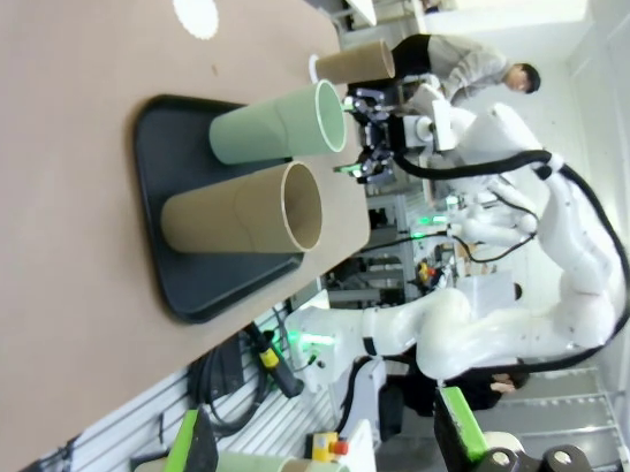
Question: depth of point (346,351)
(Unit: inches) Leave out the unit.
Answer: 37.0

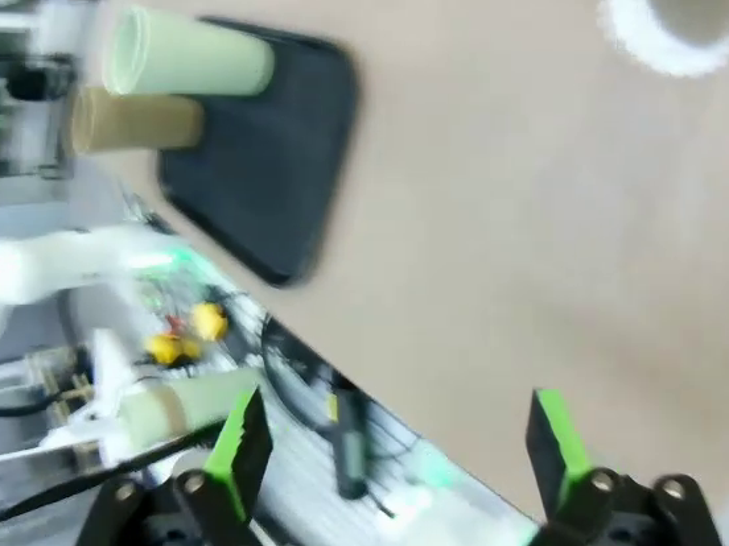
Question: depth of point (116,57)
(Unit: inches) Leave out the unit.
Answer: 15.8

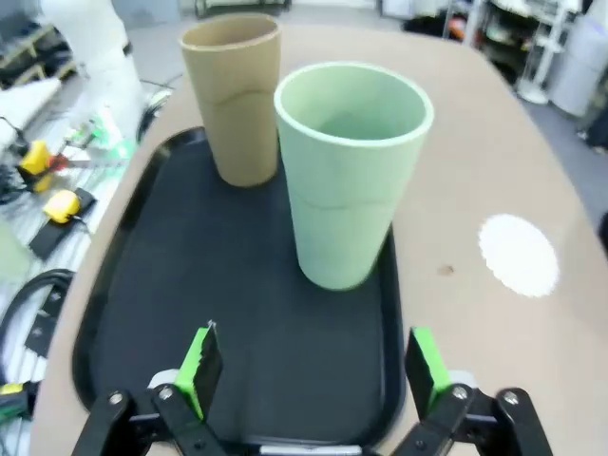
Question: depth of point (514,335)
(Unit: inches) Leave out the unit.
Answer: 10.1

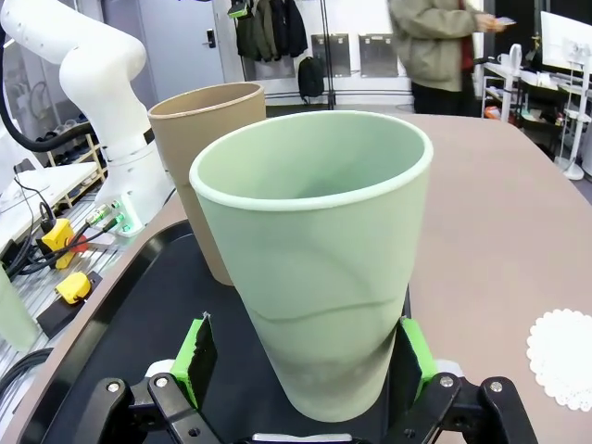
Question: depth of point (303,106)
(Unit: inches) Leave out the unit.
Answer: 154.0

